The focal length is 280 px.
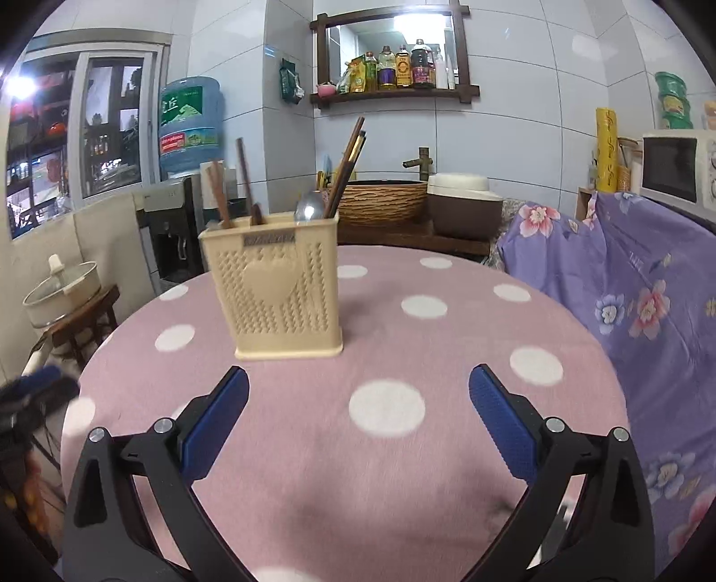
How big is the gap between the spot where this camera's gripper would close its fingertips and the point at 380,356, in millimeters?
185

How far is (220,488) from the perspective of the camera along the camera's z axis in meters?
0.152

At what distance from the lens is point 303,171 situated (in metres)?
1.173

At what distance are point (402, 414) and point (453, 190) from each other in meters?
0.634

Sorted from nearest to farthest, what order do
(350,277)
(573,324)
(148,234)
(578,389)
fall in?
1. (578,389)
2. (573,324)
3. (350,277)
4. (148,234)

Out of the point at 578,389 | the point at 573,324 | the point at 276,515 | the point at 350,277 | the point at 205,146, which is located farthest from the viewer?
the point at 205,146

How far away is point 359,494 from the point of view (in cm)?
15.9

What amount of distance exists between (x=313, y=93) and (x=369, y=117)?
300 mm

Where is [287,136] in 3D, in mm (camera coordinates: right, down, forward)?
(-302, -649, 1017)

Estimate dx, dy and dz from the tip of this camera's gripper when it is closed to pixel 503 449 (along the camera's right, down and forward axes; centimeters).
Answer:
(4.8, 1.8, -5.7)

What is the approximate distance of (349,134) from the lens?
1.156 metres

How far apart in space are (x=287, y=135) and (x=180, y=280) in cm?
75.4

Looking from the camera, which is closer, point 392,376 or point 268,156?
point 392,376

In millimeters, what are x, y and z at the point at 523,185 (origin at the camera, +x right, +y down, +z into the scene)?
(729, -456, 996)

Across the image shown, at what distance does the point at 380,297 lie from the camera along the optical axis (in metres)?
0.442

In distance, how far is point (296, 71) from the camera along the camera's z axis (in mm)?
927

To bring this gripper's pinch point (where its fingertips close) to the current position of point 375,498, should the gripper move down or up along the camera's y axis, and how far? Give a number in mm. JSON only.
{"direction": "down", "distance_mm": 114}

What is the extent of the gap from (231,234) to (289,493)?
0.230 m

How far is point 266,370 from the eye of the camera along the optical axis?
0.289 meters

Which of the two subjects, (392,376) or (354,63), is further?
(354,63)

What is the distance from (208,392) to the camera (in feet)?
0.820

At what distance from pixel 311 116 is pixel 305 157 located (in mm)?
235

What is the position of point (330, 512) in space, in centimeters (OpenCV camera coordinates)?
(-1.9, 15.6, 14.4)

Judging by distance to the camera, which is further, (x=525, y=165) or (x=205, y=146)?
(x=525, y=165)

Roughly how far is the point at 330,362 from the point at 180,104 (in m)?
1.044

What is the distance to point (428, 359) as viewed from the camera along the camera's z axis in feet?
0.977

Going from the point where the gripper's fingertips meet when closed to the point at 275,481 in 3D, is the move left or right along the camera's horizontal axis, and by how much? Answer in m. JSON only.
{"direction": "left", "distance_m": 0.065}
